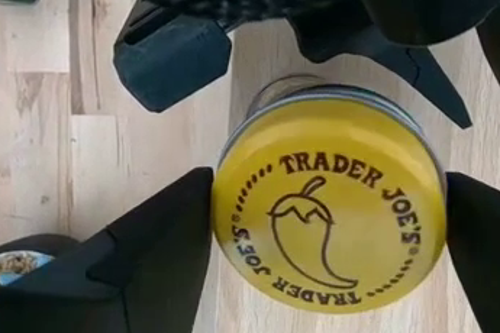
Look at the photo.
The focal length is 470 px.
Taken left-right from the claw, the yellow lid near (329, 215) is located 0.2 centimetres left.
